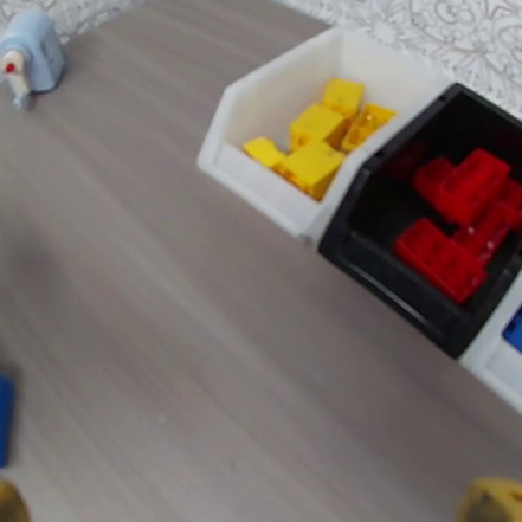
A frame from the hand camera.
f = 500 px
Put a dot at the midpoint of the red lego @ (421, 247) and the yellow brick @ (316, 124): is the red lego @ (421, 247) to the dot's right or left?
Right.
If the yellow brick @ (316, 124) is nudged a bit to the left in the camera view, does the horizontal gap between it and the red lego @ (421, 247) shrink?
No.
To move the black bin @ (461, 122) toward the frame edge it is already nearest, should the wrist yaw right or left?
Left.
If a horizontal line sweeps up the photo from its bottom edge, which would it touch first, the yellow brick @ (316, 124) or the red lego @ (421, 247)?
The red lego.
